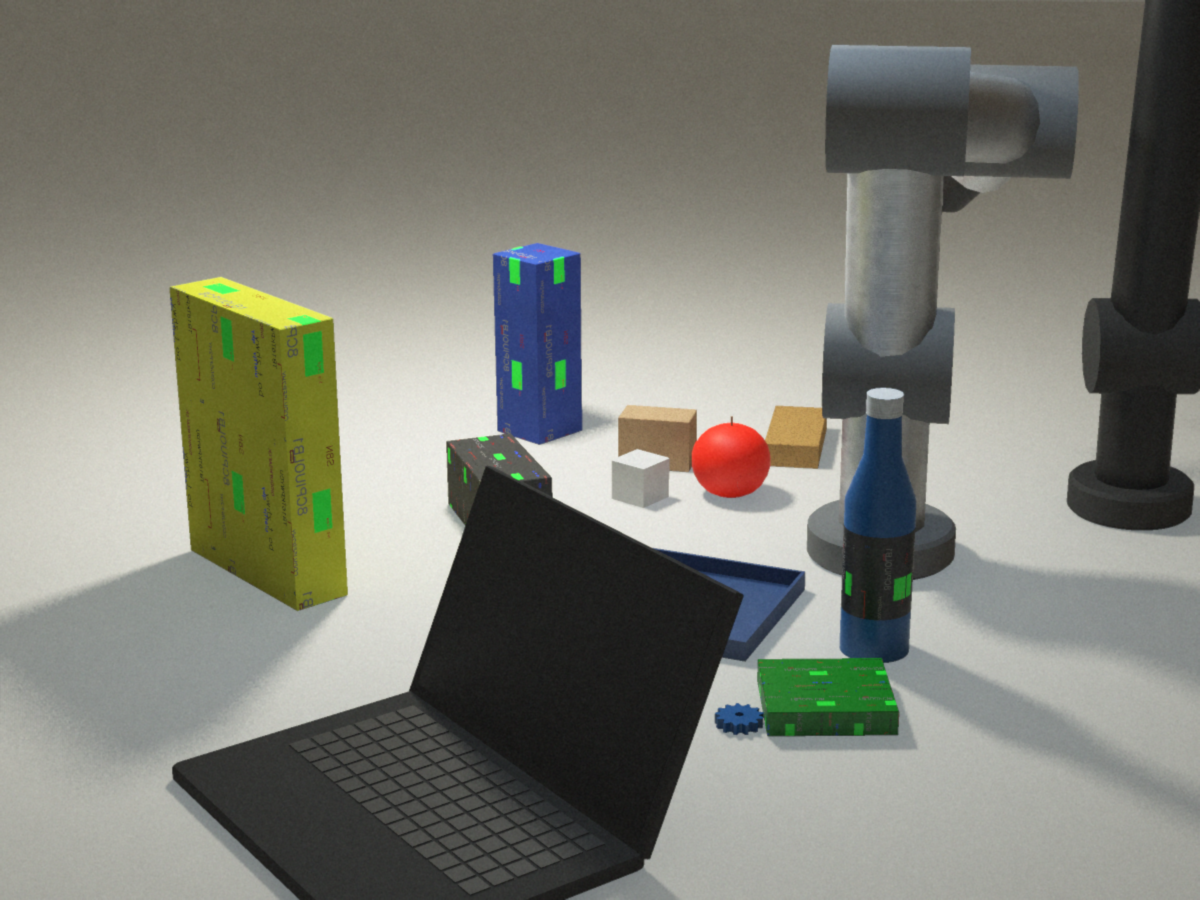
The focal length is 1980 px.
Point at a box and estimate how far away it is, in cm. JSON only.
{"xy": [659, 433], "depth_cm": 212.0}
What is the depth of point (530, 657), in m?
1.504
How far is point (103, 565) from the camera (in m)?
1.895
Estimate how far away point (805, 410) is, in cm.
224.0
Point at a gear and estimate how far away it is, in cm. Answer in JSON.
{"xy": [739, 719], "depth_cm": 156.7}
